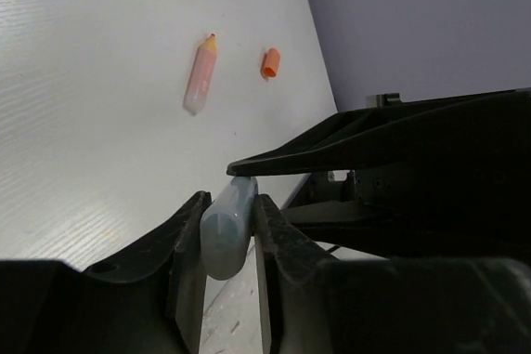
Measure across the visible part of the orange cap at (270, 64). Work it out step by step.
Real size ≈ 4.6 cm
Opposite edges: (267, 78), (274, 48)
Size in pixels = √((274 - 267)² + (78 - 48)²) = 31 px
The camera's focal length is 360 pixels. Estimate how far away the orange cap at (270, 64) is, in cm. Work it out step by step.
Distance = focal length × real size / size in pixels = 360 × 4.6 / 31 = 53.4 cm
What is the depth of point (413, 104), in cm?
16.2
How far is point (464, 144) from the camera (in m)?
0.130
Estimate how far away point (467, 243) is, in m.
0.136
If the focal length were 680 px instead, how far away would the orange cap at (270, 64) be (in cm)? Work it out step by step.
Distance = focal length × real size / size in pixels = 680 × 4.6 / 31 = 100.9 cm
